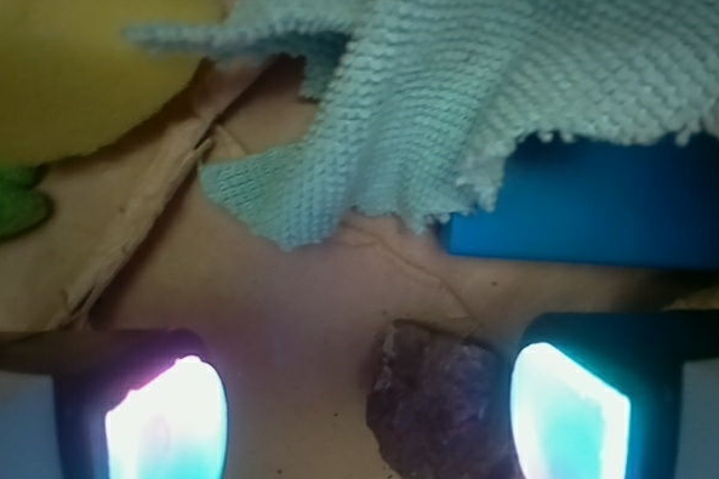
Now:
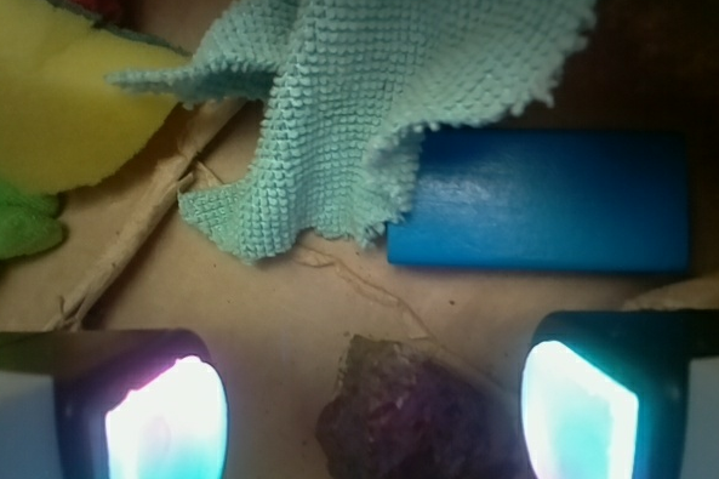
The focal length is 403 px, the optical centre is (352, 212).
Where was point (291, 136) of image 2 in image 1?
[363, 116]
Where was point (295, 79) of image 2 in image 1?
[379, 48]
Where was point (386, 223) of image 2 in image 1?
[452, 214]
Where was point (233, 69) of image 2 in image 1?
[300, 30]
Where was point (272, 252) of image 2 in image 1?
[317, 239]
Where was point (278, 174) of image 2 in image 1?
[341, 159]
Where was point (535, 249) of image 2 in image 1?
[601, 244]
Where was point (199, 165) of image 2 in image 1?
[218, 128]
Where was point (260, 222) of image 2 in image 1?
[310, 209]
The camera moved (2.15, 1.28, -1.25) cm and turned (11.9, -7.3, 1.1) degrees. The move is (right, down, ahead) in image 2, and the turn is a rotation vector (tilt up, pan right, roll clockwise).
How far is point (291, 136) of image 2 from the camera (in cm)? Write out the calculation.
Same point in image 1: (363, 116)
Lens distortion: small
Without the rotation = (363, 116) rotated by (-11.9, 7.3, -1.1) degrees = (413, 200)
Shift in x = 413 − 291 = 122 px
Pixels from centre = 413 − 352 = 61 px
Depth = (focal length × move right − pixels from centre × move ahead) / shift = (403 × 2.15 − 61 × (-1.25)) / 122 = (866.45 − (-76.25)) / 122 = 942.7 / 122 = 7.7 cm
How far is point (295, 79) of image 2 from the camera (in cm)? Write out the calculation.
Same point in image 1: (379, 48)
Lens distortion: small
Without the rotation = (379, 48) rotated by (-11.9, 7.3, -1.1) degrees = (426, 137)
Shift in x = 426 − 295 = 131 px
Pixels from centre = 426 − 352 = 74 px
Depth = (focal length × move right − pixels from centre × move ahead) / shift = (403 × 2.15 − 74 × (-1.25)) / 131 = (866.45 − (-92.5)) / 131 = 958.95 / 131 = 7.3 cm
